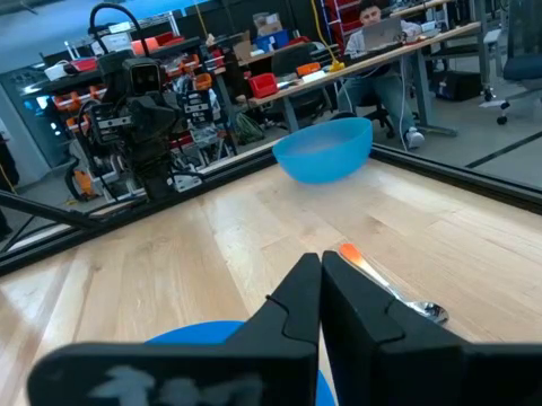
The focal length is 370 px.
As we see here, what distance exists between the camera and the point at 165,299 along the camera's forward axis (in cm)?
43.5

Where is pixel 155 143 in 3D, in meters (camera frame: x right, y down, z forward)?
(-0.217, -0.112, 0.692)

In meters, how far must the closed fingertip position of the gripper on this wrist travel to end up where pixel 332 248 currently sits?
0.322

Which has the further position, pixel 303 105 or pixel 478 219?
pixel 303 105

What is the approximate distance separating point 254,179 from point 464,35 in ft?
9.233

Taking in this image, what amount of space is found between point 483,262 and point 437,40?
2742 millimetres

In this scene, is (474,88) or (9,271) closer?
(9,271)

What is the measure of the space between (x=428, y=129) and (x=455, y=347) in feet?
10.450

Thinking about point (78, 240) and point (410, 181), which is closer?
point (410, 181)

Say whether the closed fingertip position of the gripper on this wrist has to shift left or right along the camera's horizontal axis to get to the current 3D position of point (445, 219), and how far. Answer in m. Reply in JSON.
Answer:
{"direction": "right", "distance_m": 0.182}

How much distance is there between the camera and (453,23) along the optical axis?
2.922 m

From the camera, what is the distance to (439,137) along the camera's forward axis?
2.876 metres

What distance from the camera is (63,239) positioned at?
694 mm

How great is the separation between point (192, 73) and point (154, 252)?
6.489ft

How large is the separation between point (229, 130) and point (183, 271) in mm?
2042

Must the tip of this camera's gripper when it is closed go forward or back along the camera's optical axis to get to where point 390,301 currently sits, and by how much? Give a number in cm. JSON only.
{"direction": "back", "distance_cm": 3.7}

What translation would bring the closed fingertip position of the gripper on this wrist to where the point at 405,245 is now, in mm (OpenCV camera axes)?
(130, 26, 275)

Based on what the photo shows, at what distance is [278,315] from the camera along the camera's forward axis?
0.217 feet

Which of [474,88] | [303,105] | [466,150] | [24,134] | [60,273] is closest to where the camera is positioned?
[60,273]

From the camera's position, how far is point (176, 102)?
56.4 centimetres

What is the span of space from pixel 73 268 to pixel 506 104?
3409 mm

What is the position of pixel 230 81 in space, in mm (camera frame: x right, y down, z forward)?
(-284, -864, 2600)

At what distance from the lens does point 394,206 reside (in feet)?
1.517

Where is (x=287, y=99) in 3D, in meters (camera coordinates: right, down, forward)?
(0.116, -0.721, 2.541)

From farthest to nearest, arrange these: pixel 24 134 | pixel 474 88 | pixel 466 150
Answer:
1. pixel 24 134
2. pixel 474 88
3. pixel 466 150

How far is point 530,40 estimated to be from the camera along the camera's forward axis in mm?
2389

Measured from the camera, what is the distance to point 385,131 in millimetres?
3164
